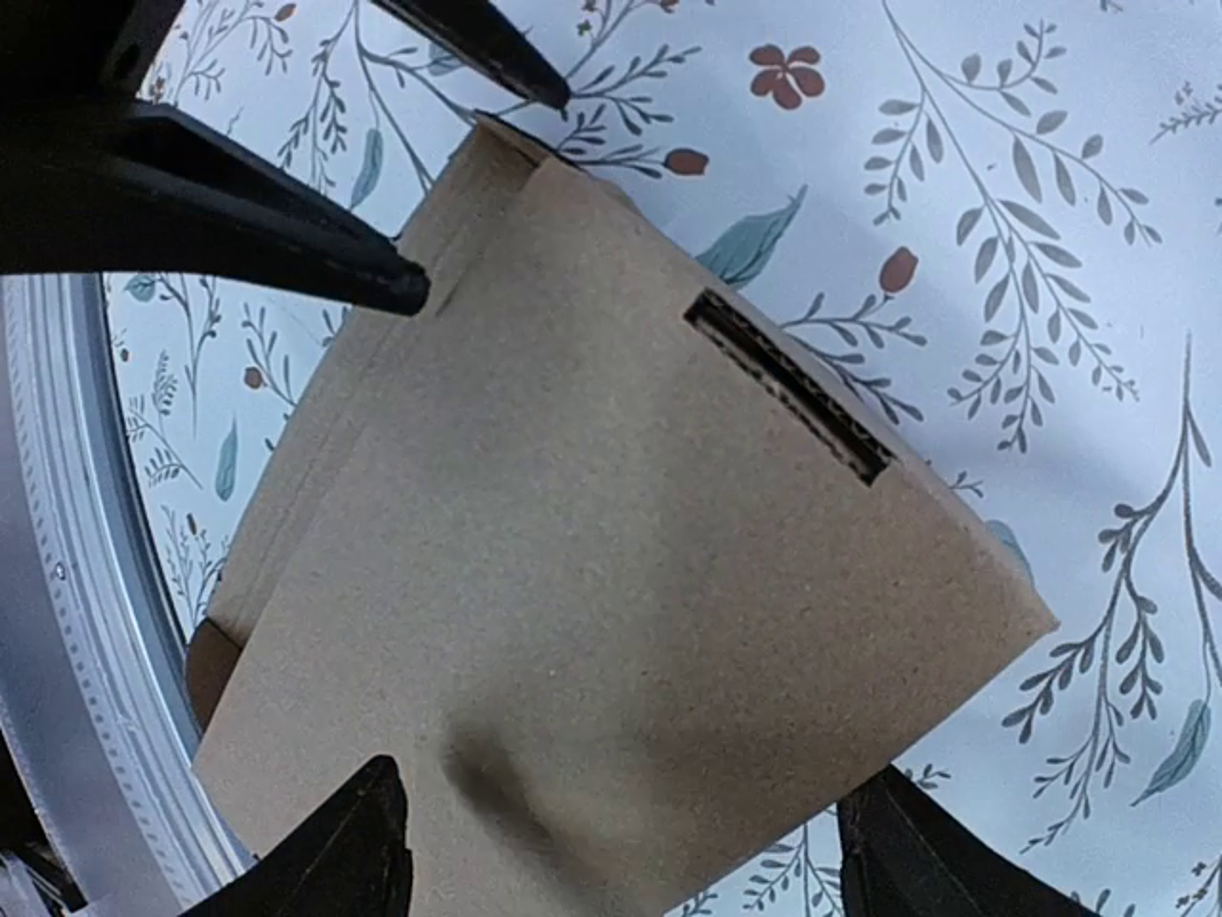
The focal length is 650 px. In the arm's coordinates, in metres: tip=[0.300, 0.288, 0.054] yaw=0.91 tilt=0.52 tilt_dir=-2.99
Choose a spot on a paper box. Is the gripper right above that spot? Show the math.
Paper box: pixel (583, 553)
Spot straight below the gripper: (621, 791)
Offset right in the image ≈ -0.003 m
Offset up in the image ≈ 0.040 m
Image right, in the arm's axes = (cos(yaw), sin(yaw)) = (cos(0.91), sin(0.91)) = (0.614, 0.790)
Image up, in the arm's axes = (-sin(yaw), cos(yaw)) = (-0.790, 0.614)
Move = offset right × image right + offset up × image up = -0.003 × (0.614, 0.790) + 0.040 × (-0.790, 0.614) = (-0.033, 0.022) m
Target = tip + move = (0.300, 0.288) + (-0.033, 0.022) = (0.267, 0.310) m
Distance to move = √((-0.033)² + 0.022²) = 0.040 m
Lined up (within 0.02 m)? 0.040 ≥ 0.02, so no
